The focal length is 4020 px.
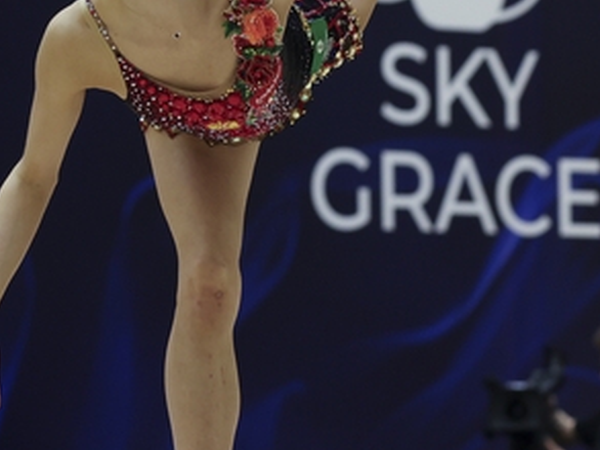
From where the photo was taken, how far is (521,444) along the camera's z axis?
41.7ft

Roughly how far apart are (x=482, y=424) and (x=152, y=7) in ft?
21.5

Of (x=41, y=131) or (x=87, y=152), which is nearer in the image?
(x=41, y=131)

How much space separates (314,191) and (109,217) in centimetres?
72

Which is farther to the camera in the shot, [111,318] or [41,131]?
[111,318]

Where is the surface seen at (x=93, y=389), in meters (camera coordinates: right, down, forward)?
(-0.66, 0.52, 12.84)

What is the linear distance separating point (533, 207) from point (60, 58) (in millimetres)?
6478

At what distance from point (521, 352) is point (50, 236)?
5.39 ft

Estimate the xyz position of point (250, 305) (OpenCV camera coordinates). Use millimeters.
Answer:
(-160, 263, 13106)

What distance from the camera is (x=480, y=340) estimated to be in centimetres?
1329

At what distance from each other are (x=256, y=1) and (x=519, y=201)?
21.6 ft

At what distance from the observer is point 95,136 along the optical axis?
42.7ft

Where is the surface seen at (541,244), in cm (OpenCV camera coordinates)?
(81, 7, 1346)

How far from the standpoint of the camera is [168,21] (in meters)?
6.91

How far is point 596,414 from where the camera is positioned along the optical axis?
42.8 feet

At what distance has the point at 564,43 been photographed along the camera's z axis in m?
13.6

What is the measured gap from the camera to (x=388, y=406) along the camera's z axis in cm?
1318

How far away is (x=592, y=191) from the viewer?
13.6 metres

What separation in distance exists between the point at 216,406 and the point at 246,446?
5533mm

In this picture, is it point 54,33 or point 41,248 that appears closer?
point 54,33

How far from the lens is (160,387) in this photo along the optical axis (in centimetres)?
1291
